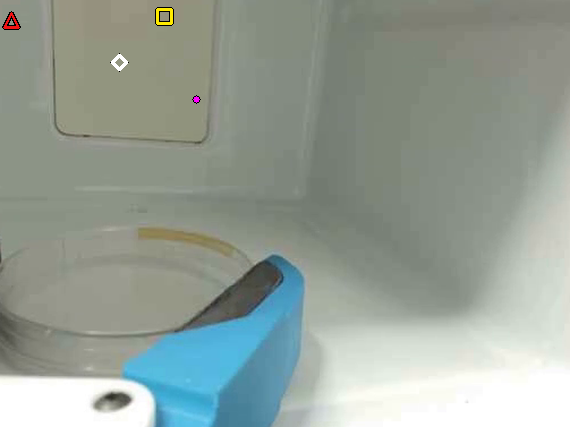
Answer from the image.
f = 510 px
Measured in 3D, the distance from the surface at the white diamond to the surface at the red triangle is 2.4 inches.
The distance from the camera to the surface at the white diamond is 12.1 inches.
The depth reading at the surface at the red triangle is 11.3 inches.
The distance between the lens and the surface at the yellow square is 12.0 inches.
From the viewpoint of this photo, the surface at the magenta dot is 12.6 inches away.
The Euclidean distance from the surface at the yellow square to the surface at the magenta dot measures 2.0 inches.
